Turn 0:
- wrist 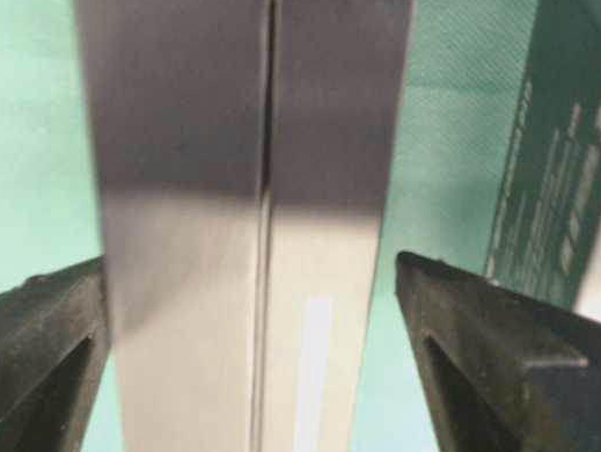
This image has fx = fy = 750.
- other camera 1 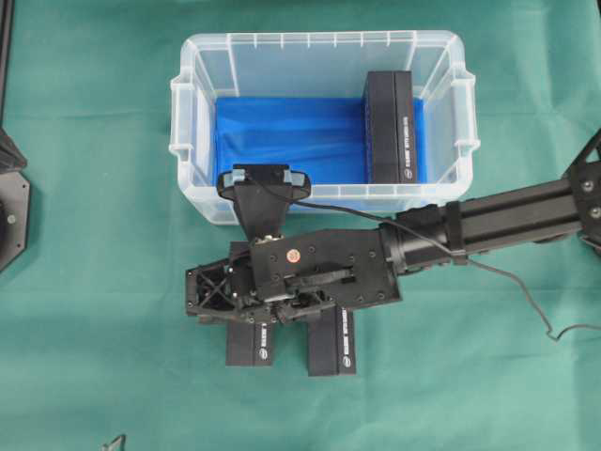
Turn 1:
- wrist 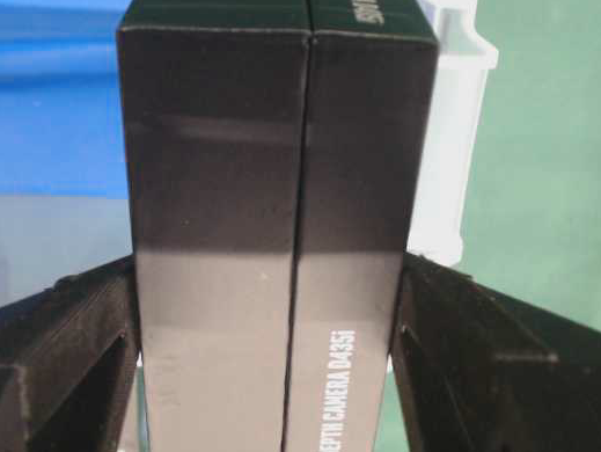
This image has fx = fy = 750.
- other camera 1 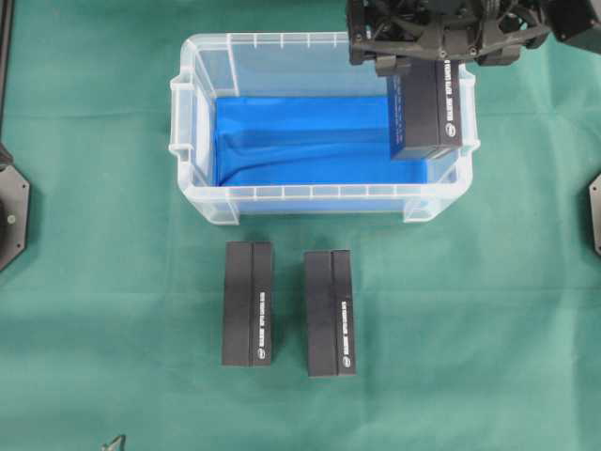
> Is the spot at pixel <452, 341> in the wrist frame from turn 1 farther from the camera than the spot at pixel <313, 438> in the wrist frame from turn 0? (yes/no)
no
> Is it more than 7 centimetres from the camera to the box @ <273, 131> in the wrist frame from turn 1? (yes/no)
yes
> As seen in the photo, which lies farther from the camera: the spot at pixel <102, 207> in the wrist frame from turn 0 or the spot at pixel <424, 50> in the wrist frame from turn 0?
the spot at pixel <424, 50> in the wrist frame from turn 0
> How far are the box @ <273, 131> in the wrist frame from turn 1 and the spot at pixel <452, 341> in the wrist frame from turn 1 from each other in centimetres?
about 4.5 centimetres
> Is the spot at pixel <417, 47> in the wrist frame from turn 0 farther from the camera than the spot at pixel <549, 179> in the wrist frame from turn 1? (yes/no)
no
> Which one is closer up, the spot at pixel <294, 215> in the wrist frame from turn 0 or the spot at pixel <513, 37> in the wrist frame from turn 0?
the spot at pixel <294, 215> in the wrist frame from turn 0
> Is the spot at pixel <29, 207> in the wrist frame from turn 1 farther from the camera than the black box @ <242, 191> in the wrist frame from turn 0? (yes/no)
yes
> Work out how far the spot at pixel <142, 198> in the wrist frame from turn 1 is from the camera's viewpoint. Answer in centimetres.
about 13.4 centimetres
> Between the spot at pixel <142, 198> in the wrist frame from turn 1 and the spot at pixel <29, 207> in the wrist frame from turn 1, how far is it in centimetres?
about 33.1 centimetres
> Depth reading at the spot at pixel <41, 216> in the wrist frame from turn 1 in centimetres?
about 44.1 centimetres
